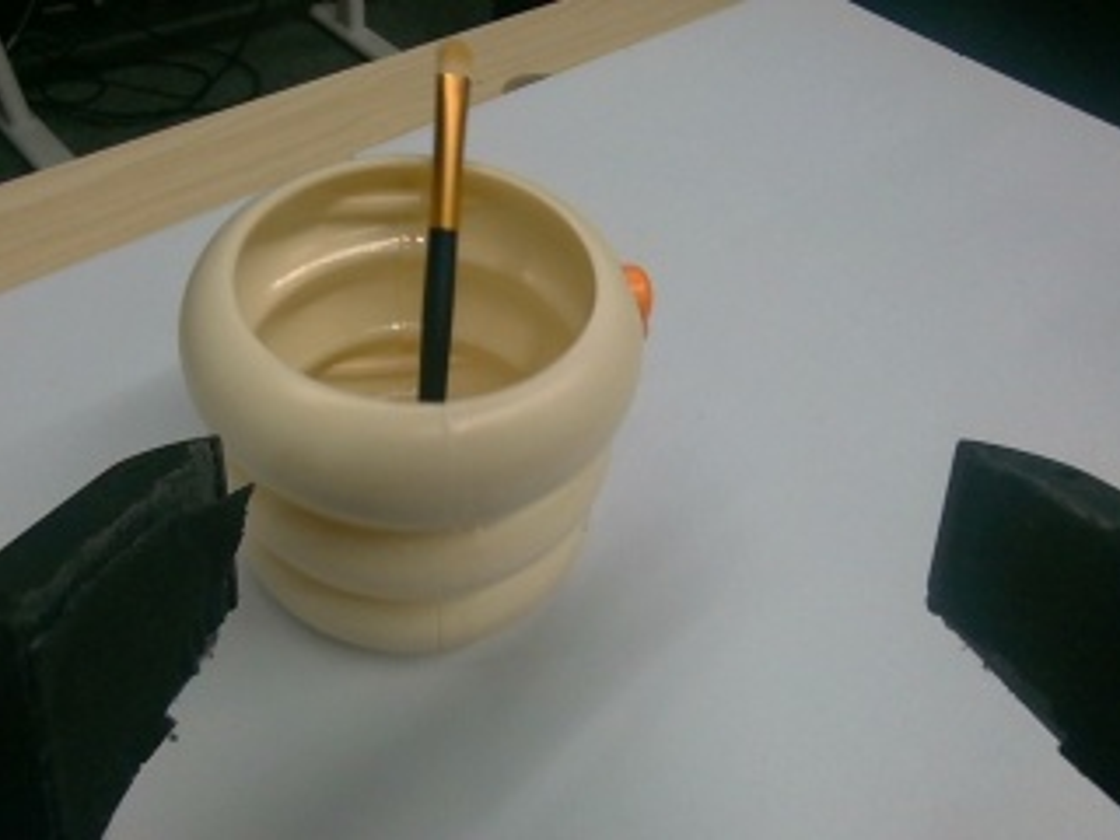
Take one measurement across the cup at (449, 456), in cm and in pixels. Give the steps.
Actual size ≈ 12.6 cm
Endpoints: (353, 161), (504, 623)
Size in the image = √((504 - 353)² + (623 - 161)²) = 486 px
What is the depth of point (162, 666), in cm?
7.3
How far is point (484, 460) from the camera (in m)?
0.15
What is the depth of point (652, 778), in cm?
20.2
